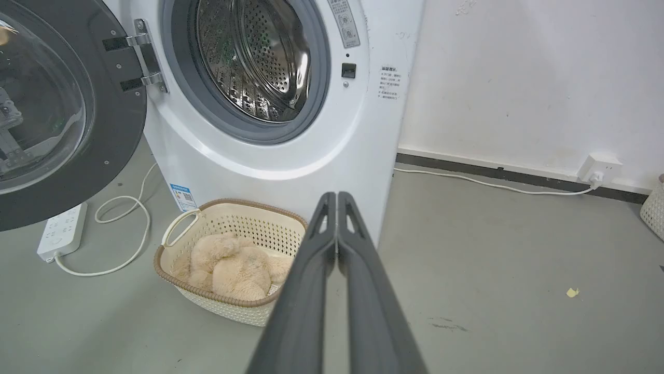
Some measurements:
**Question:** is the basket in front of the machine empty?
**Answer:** No, there's a fluffy item in it.

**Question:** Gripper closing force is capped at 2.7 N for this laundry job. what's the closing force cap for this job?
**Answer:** 2.7 N

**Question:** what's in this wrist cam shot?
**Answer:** A gripper points toward a white front-loading washer that stands open, with a woven basket holding a fluffy item on the grey floor in front of it.

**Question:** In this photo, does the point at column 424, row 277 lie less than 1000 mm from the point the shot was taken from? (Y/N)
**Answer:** Y

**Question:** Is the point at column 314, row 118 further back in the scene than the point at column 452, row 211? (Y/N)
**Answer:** N

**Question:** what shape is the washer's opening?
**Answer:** The opening is round.

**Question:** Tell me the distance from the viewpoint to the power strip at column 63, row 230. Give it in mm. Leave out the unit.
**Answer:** 725

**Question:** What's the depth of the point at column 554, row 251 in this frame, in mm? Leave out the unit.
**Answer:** 712

